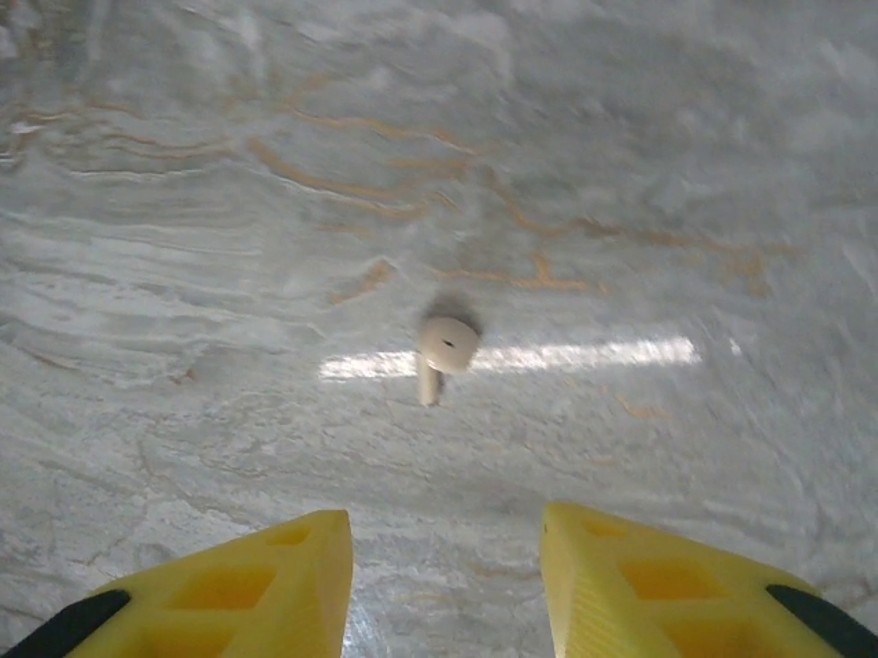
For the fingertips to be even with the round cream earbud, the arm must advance 7.1 cm.
